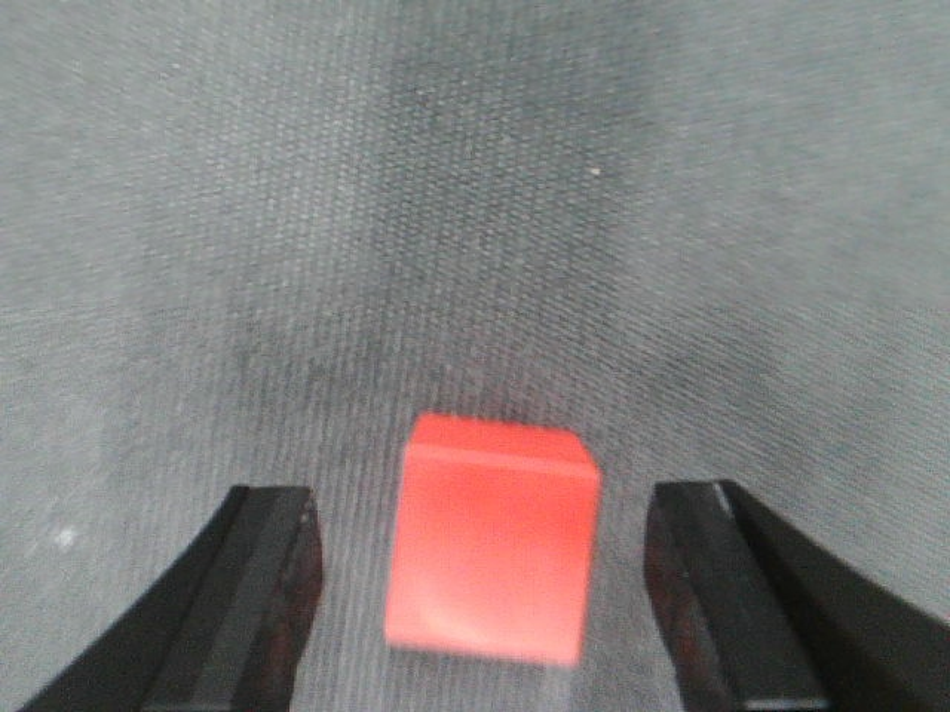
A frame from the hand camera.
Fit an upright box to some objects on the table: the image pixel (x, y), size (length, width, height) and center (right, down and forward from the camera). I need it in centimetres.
1. red cube: [495, 534], [3.6, 3.4, 3.8], [0.3, 3.2, 14.6] cm

